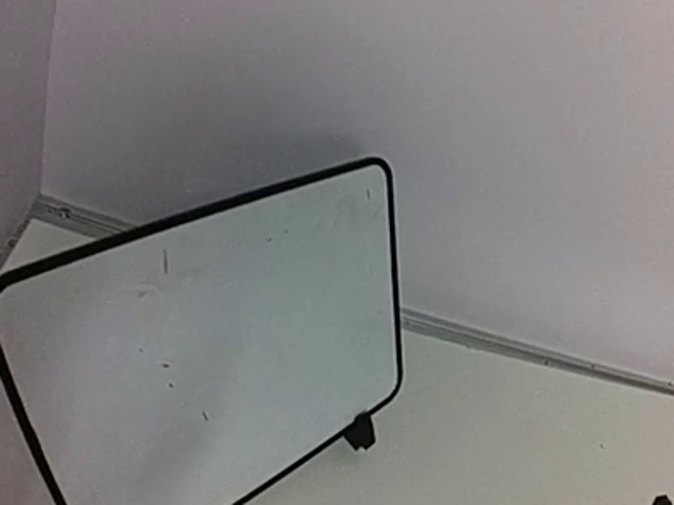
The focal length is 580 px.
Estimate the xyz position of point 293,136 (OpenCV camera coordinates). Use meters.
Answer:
(-0.040, -0.103, 0.512)

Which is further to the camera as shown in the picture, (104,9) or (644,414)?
(644,414)

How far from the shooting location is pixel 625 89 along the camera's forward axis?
45.2 centimetres

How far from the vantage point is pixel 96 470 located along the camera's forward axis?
0.30 meters

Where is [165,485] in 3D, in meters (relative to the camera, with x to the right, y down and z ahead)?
(-0.109, 0.144, 0.333)

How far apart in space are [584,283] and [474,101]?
26.2 cm

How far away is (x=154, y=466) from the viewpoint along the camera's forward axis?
0.32 metres

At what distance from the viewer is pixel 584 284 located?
1.984ft

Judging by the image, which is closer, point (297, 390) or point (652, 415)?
point (297, 390)

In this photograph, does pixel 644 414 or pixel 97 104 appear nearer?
pixel 97 104

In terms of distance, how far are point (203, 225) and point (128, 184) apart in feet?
0.90

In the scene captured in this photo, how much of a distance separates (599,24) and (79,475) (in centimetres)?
49.4

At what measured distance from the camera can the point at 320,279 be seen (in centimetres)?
39.9

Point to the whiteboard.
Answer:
(198, 344)

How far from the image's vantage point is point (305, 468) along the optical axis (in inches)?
17.76

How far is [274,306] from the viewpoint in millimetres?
374

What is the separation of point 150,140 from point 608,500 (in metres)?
0.58

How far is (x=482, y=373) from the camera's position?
594mm
